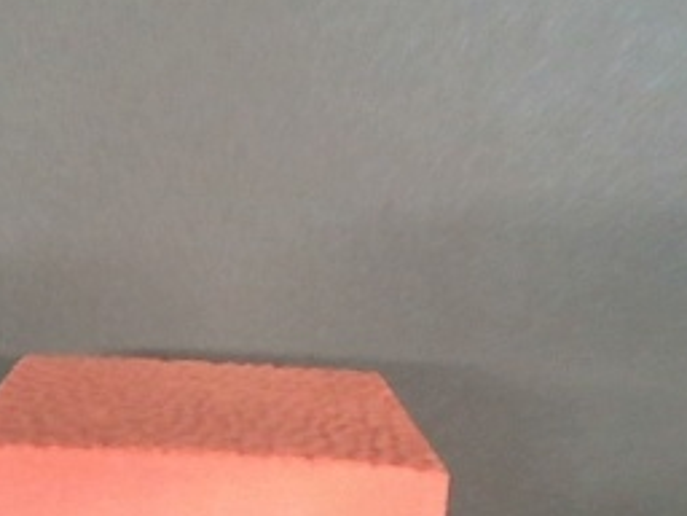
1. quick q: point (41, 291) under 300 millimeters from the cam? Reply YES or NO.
YES
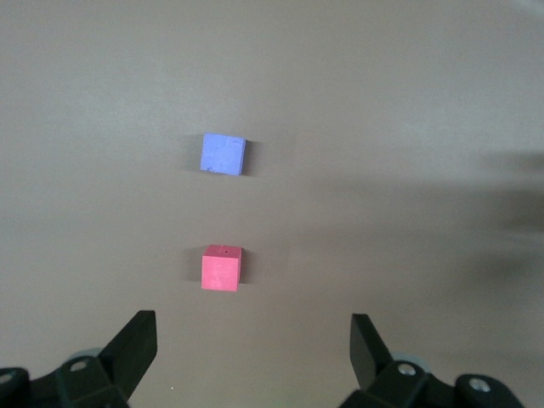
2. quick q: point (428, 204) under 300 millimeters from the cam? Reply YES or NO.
NO
